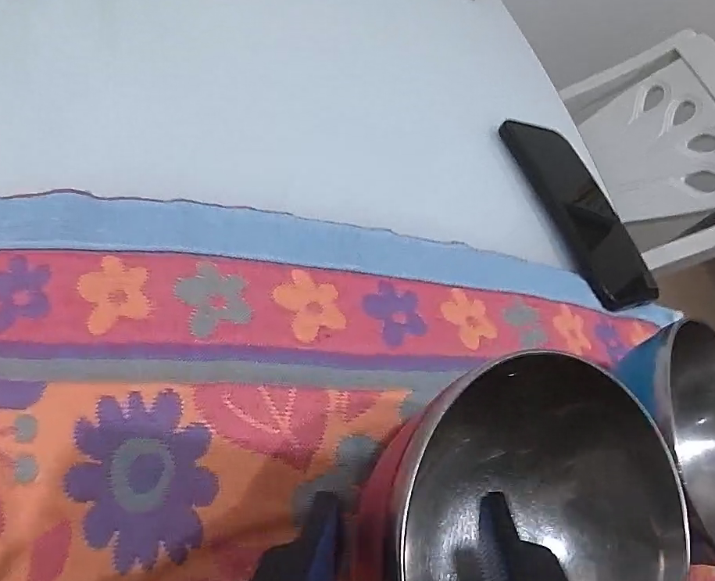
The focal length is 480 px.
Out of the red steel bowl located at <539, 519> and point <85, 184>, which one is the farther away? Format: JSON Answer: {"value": "point <85, 184>"}
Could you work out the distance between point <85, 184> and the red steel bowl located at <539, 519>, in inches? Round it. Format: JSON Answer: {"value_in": 9}
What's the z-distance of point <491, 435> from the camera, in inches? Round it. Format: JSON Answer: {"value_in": 6}
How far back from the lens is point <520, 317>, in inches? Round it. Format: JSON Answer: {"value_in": 9}
